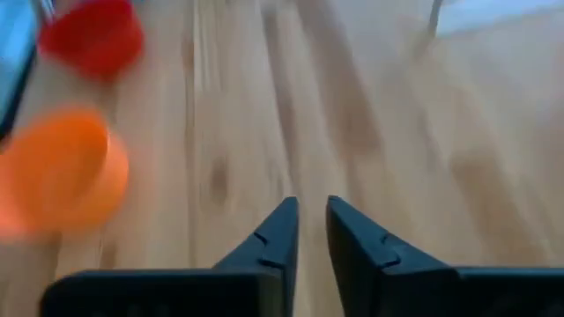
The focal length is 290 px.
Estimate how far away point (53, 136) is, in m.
0.281
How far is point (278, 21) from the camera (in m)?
0.344
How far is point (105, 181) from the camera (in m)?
0.243
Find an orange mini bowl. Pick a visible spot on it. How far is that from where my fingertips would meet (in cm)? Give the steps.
Where the fingertips would meet: at (315, 208), depth ~ 10.9 cm
Orange mini bowl: at (63, 159), depth ~ 29.5 cm
Ahead = object depth - fingertip depth = 29.5 - 10.9 = 18.6 cm
Right of the fingertips ~ -24.3 cm
Down from the fingertips ~ -1.8 cm
Straight-line distance = sqrt(ahead**2 + right**2 + down**2) = sqrt(18.6**2 + (-24.3)**2 + (-1.8)**2) = 30.7 cm
